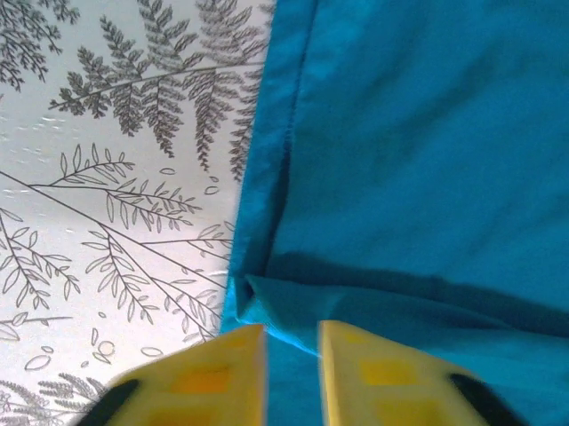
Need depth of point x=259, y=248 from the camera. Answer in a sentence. Point x=259, y=248 lies at roughly 13.6cm from the camera.
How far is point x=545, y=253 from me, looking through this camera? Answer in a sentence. The distance between the lens and point x=545, y=253 is 16.9cm.
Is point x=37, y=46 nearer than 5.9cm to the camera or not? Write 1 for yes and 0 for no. 0
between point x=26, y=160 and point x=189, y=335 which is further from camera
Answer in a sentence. Of the two, point x=26, y=160 and point x=189, y=335, the farther is point x=189, y=335.
